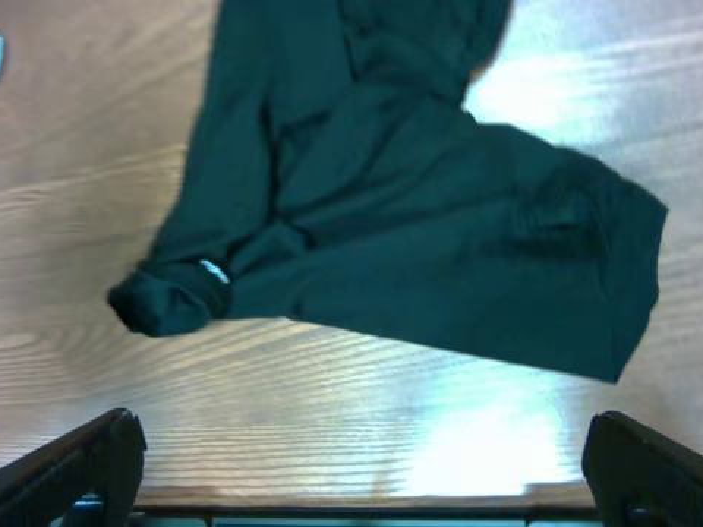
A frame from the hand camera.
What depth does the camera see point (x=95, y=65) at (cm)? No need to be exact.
Approx. 48 cm.
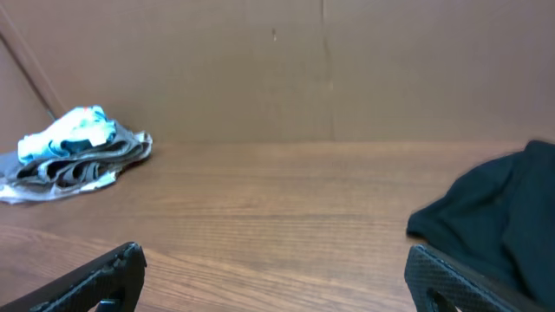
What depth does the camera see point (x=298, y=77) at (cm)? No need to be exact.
Approx. 59 cm.
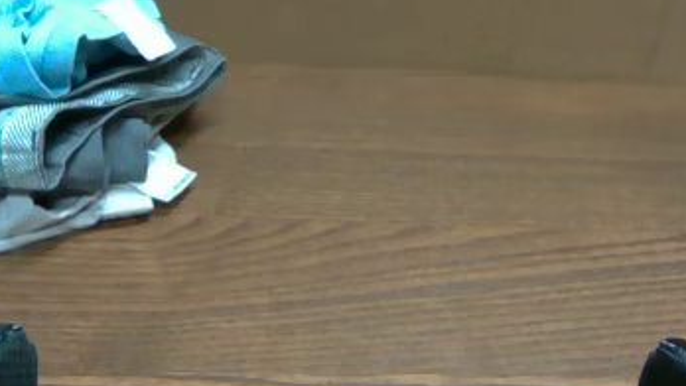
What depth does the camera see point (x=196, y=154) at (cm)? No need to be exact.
Approx. 46 cm.
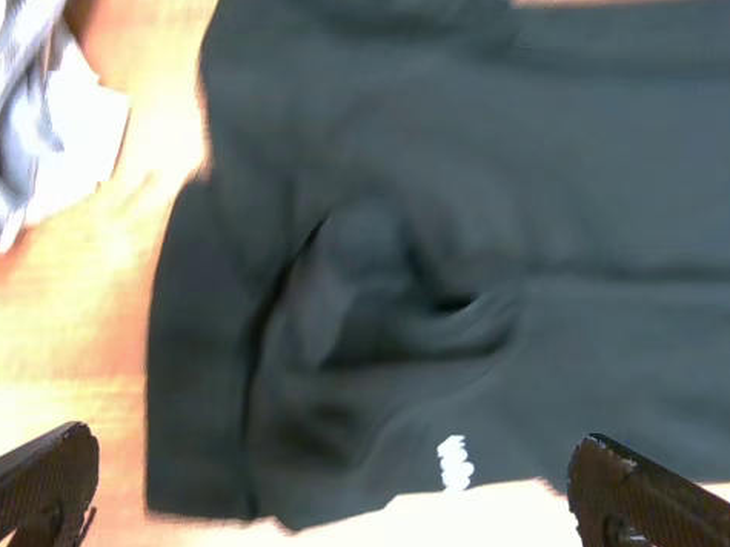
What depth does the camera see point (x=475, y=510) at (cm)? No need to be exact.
Approx. 31 cm.
